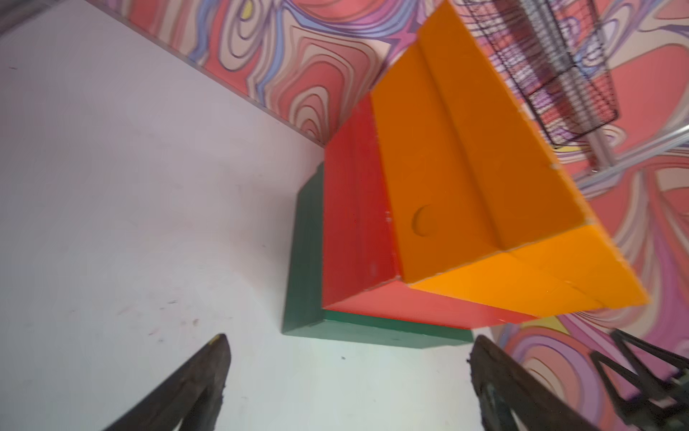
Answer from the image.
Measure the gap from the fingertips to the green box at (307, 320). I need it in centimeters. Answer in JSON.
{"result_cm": 21.9}
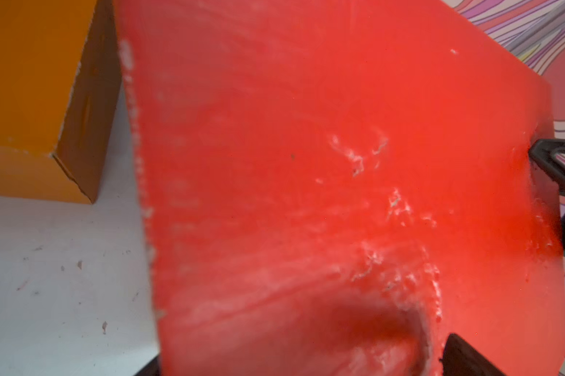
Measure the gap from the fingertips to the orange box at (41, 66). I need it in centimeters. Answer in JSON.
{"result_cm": 25.7}
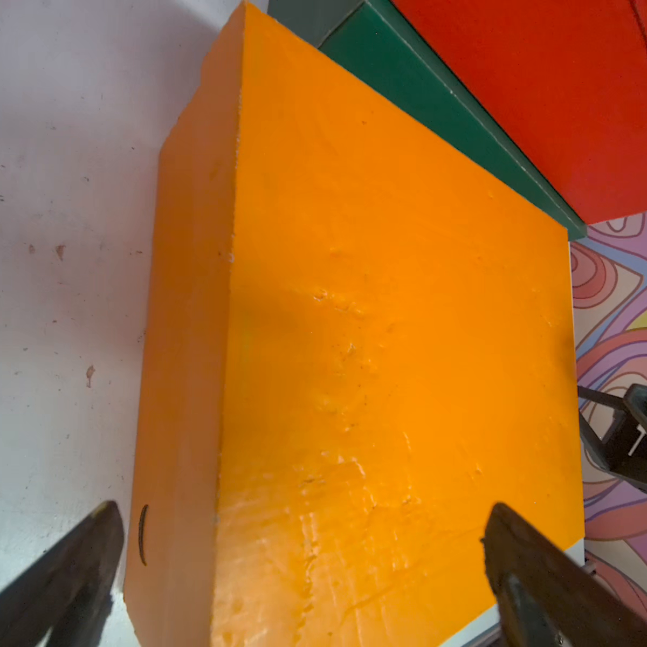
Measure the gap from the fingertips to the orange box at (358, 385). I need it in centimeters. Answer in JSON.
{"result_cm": 7.2}
